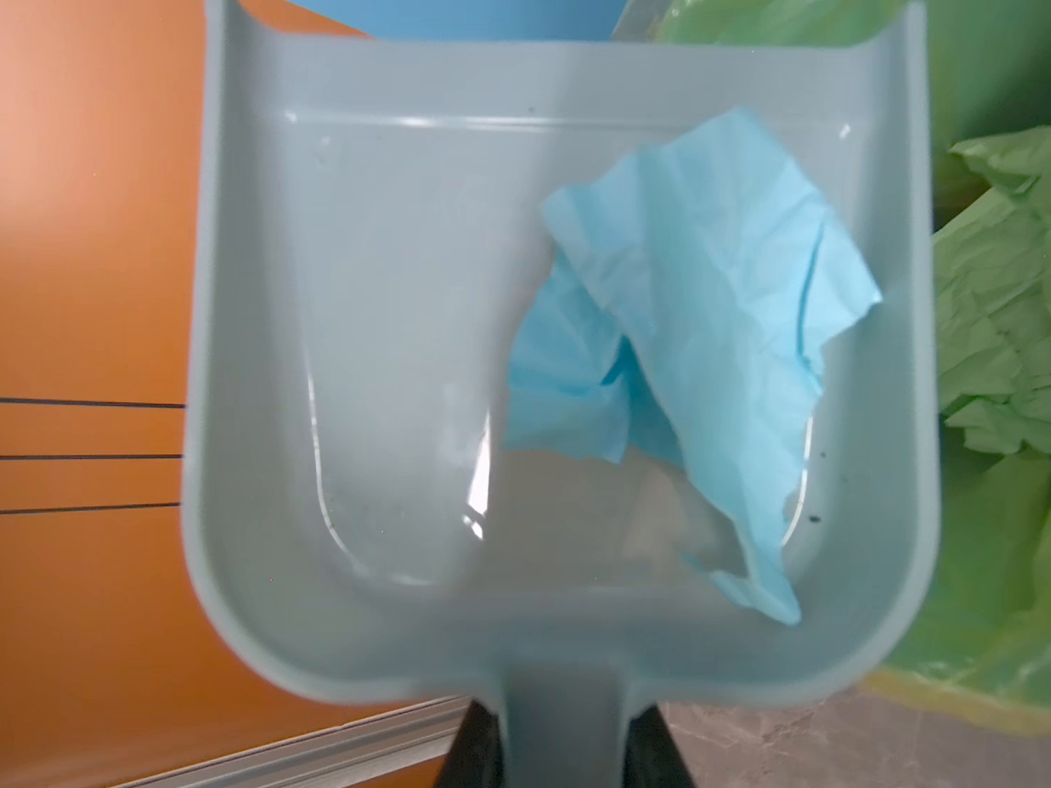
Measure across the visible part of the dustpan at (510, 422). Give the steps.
Real span ≈ 12.0 cm
Edges: (186, 420), (935, 425)
Span in the image = √((935 - 186)² + (425 - 420)²) = 749 px
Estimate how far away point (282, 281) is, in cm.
9.1
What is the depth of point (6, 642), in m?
0.319
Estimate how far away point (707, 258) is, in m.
0.084
